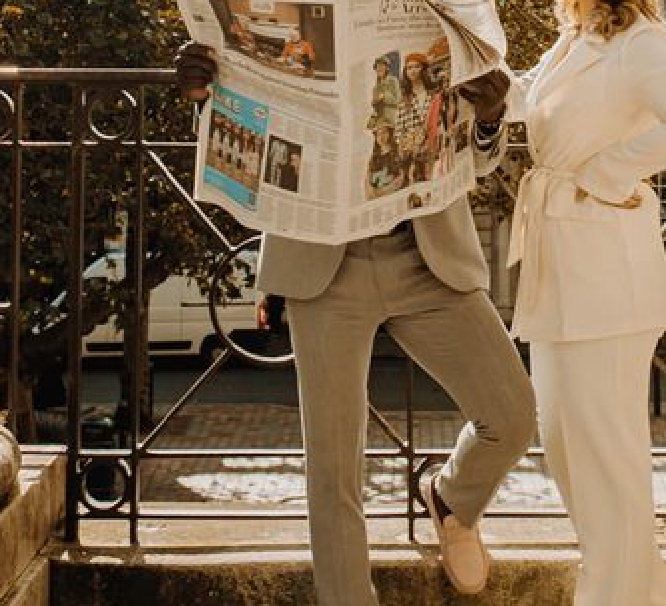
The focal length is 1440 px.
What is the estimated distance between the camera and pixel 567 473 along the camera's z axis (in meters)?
3.98

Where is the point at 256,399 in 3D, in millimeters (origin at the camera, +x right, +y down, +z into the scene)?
(-1197, 1514, 23410)

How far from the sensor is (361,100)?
3611 mm

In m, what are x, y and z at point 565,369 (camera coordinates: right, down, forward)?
(0.63, 0.18, 3.91)

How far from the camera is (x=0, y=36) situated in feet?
45.7

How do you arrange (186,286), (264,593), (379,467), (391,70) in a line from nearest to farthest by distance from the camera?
1. (391,70)
2. (264,593)
3. (379,467)
4. (186,286)

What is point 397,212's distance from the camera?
3.72 m

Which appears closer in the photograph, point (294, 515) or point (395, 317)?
point (395, 317)

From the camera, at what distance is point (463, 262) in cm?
395

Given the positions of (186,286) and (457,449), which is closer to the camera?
(457,449)

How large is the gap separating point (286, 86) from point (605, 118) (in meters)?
0.86

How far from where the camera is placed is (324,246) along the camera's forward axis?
152 inches

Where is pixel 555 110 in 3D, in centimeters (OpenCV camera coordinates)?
(61, -52, 389)

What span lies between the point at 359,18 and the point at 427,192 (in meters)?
0.51

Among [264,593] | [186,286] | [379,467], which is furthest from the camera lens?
[186,286]

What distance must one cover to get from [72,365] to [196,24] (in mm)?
1361

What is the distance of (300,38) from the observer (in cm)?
358

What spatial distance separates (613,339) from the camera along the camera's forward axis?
385 centimetres

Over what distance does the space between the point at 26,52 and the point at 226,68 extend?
35.8ft

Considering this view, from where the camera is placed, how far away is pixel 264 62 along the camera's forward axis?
3678mm

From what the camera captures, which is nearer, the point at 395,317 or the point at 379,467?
the point at 395,317

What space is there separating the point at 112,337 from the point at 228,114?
19864mm

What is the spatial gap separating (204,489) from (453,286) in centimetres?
1299
